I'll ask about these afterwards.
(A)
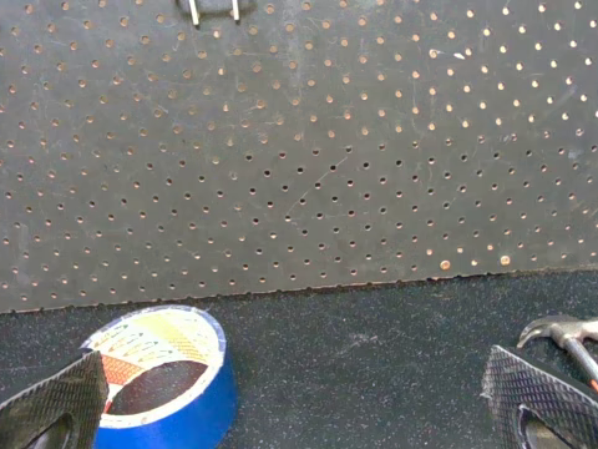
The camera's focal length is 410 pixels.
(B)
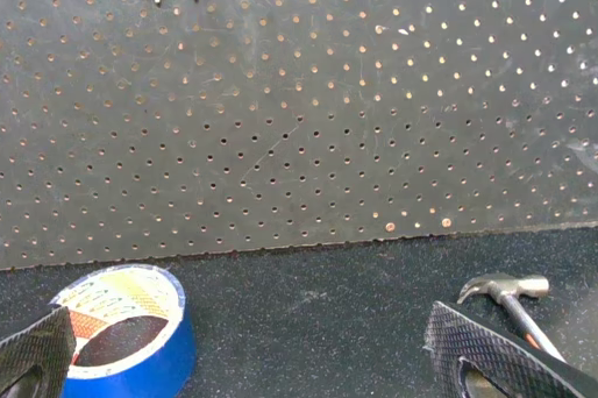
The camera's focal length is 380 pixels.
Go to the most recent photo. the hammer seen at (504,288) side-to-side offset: 182 millimeters to the right
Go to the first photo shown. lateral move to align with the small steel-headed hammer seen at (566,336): 180 millimeters to the right
